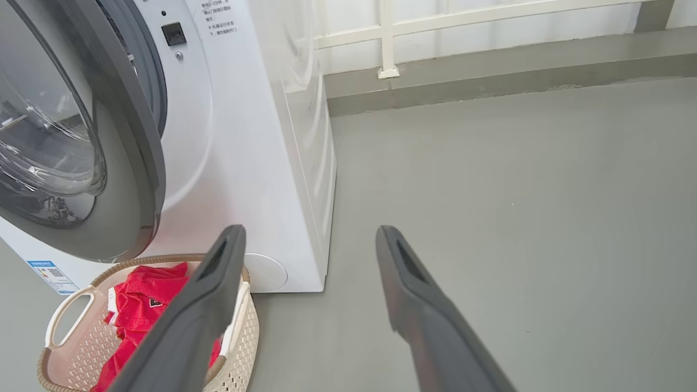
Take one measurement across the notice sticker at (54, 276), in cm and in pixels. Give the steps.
Real size: about 10.0 cm
Edges: (37, 260), (71, 293)
Size in the image = sqrt((71 - 37)^2 + (293 - 260)^2) = 47 px
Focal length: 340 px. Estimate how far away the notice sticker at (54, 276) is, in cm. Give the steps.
Distance = focal length * real size / size in the image = 340 * 10.0 / 47 = 72.3 cm
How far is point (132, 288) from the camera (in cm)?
49.9
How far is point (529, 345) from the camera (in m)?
0.480
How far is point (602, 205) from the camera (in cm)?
64.3
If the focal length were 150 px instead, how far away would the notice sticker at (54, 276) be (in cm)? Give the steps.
Distance = focal length * real size / size in the image = 150 * 10.0 / 47 = 31.9 cm
